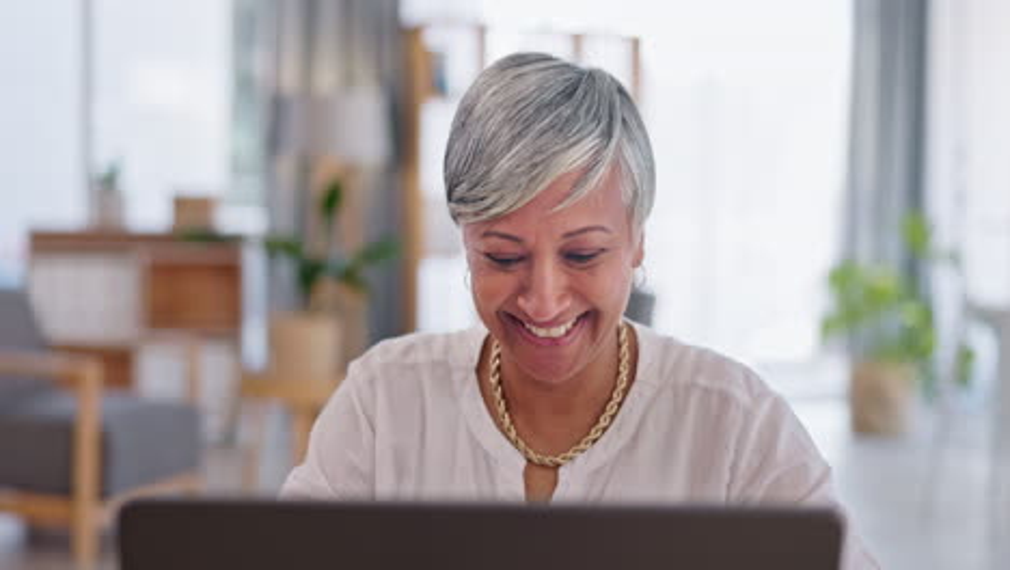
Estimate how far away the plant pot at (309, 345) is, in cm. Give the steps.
Endpoints: (268, 345), (341, 345)
Physical size ≈ 25.2 cm
Size in the image = 341 - 268 = 73 px
Focal length ≈ 1340 px
Depth = focal length · physical size / size in the image = 1340 · 25.2 / 73 = 462.6 cm
